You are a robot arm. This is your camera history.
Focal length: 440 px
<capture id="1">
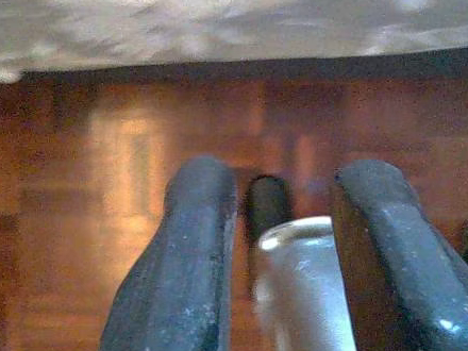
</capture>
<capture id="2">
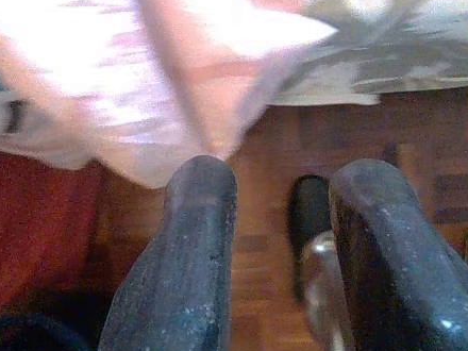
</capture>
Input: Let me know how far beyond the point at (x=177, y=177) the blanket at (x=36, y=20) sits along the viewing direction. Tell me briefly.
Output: That's about 68 millimeters.
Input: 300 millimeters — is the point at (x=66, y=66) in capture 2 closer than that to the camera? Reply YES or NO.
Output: YES
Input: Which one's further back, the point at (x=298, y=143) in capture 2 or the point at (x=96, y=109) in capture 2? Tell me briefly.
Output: The more distant is the point at (x=298, y=143) in capture 2.
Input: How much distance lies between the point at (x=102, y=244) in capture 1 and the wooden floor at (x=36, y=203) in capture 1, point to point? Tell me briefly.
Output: About 125 millimeters.
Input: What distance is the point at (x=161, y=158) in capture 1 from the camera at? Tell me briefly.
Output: I'd say 681 millimeters.
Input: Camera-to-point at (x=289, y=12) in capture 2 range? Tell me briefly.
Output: Around 225 millimeters.
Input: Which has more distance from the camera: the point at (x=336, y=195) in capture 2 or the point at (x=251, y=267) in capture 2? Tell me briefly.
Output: The point at (x=251, y=267) in capture 2 is the farther one.
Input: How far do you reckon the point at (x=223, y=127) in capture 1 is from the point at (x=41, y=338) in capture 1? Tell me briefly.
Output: The distance is about 461 millimeters.
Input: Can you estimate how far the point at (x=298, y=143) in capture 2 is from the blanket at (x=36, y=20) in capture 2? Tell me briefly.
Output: About 528 millimeters.
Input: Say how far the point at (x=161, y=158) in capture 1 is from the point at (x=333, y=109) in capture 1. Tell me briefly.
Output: I get 279 millimeters.
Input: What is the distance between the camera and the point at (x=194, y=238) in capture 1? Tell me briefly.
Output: Around 70 millimeters.
